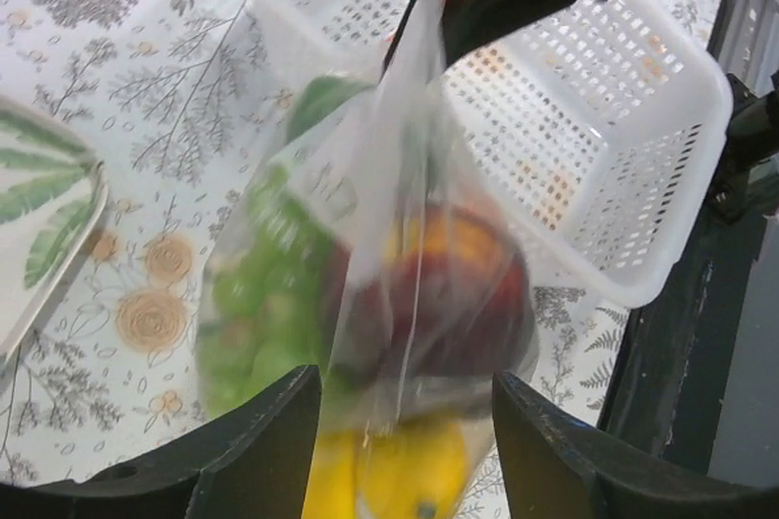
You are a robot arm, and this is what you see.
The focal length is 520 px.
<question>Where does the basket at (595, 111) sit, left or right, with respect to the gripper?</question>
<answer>Right</answer>
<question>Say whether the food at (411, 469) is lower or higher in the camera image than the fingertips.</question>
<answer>Lower</answer>
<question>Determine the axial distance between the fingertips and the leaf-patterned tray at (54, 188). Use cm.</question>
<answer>17.2 centimetres</answer>
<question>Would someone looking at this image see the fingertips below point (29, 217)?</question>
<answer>Yes</answer>
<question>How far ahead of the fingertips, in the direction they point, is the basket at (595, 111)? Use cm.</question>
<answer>38.4 centimetres</answer>
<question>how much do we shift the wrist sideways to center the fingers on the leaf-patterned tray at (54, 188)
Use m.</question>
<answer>Left 0.213 metres</answer>
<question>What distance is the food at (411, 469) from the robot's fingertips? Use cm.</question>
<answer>5.6 centimetres</answer>
